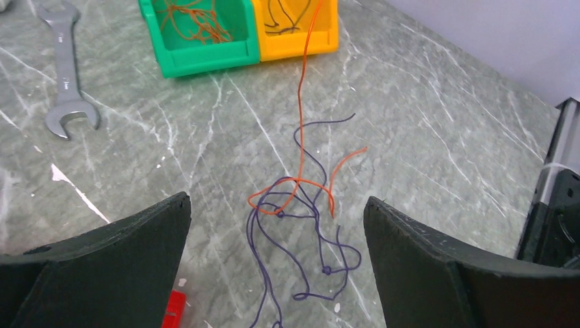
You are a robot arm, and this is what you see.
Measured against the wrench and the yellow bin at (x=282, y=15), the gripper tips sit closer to the wrench.
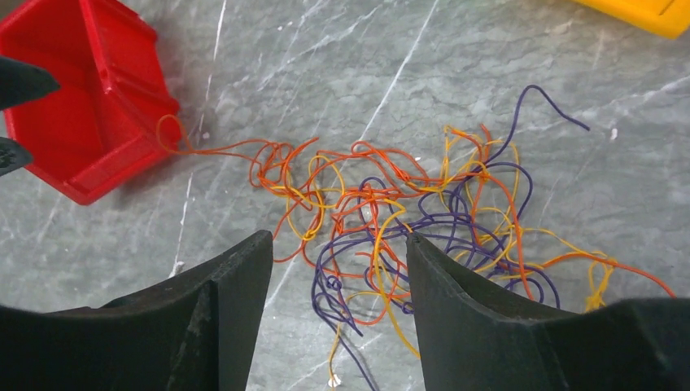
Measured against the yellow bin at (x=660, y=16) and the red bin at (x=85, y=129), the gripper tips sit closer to the yellow bin.
